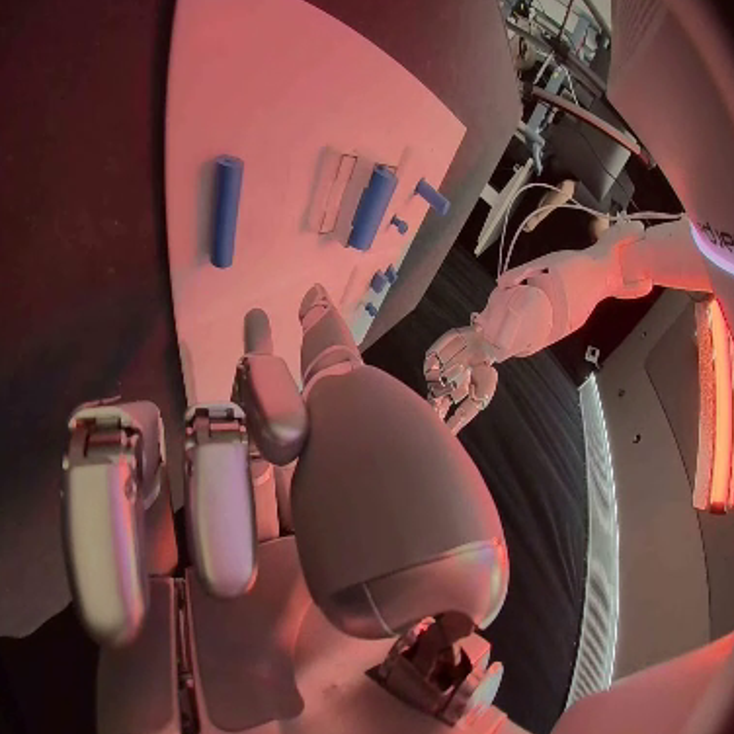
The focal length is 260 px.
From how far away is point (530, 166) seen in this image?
1.267 meters

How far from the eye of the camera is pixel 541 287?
37.0 cm

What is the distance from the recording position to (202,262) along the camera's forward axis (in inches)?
5.08

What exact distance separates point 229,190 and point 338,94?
0.092 meters

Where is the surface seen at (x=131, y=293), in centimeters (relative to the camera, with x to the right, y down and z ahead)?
(-12.3, -3.4, 10.1)

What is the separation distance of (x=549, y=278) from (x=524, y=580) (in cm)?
133.9

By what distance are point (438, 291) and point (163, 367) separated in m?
1.995

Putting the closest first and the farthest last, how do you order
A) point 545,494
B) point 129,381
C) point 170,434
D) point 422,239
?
1. point 129,381
2. point 170,434
3. point 422,239
4. point 545,494

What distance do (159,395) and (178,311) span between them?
0.219 feet

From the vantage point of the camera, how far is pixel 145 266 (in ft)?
0.330

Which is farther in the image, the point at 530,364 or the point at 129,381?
the point at 530,364

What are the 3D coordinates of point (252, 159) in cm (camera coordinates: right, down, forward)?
(-5.8, -9.3, 11.7)

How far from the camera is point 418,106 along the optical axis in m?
0.202

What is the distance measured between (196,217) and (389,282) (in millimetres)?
311

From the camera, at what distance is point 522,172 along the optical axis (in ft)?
4.238

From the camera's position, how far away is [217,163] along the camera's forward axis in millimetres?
94

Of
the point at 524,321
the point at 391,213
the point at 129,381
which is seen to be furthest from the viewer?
the point at 524,321

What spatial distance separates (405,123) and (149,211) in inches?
8.55

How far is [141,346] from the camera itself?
12.3 cm

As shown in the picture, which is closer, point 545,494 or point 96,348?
point 96,348

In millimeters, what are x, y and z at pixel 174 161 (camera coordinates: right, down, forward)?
(-82, -76, 82)

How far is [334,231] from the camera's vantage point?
206 millimetres
